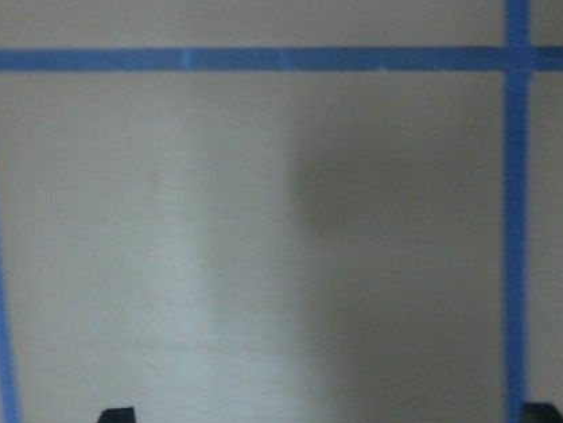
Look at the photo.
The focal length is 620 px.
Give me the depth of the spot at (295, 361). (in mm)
About 287 millimetres from the camera.
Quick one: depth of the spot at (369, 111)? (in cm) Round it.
It's 26 centimetres away.
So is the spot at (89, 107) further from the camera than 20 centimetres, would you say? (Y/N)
Y.
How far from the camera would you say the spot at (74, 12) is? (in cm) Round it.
About 27 centimetres.
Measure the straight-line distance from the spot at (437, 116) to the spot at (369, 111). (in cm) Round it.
Close to 3 centimetres.
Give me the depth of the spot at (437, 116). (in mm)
Close to 263 millimetres.
